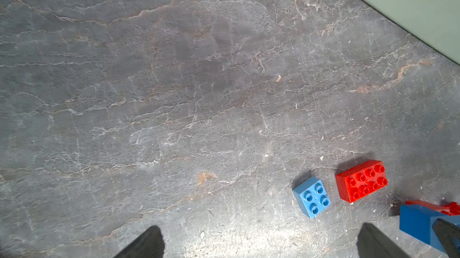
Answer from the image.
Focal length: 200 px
> Not the length, the width: how wide is the blue brick at 312,197? (in millimetres) Leave out the unit.
34
